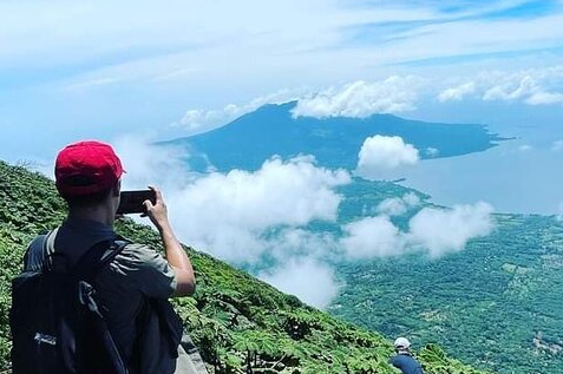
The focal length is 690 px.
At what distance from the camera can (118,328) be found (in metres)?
2.69

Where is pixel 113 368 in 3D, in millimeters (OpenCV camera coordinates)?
(-644, 699, 2605)

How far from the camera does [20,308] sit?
9.05 ft

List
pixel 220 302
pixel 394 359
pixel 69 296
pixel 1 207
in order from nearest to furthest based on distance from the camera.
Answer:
pixel 69 296 < pixel 394 359 < pixel 220 302 < pixel 1 207

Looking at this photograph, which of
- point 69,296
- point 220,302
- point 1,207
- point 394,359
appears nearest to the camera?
point 69,296

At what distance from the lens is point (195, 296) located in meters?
11.1

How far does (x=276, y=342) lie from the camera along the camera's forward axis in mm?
9451

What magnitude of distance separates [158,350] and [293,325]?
10235 millimetres

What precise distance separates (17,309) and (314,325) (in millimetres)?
11723

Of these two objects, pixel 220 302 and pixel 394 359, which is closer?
pixel 394 359

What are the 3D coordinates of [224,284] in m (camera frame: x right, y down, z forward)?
(-1.46, 2.52, 17.61)

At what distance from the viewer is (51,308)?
2.67 metres

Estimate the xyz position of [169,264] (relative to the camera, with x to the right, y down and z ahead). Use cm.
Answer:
(-48, 33, 290)

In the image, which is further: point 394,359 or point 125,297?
point 394,359

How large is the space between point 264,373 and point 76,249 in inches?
255

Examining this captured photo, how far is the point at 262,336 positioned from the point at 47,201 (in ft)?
42.7

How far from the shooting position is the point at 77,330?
2.62 meters

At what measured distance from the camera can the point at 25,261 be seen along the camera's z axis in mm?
2976

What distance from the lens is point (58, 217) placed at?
17784 millimetres

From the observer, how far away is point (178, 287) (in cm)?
286

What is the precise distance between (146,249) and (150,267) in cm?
8

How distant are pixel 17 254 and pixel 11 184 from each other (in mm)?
13809

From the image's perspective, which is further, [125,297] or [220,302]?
[220,302]
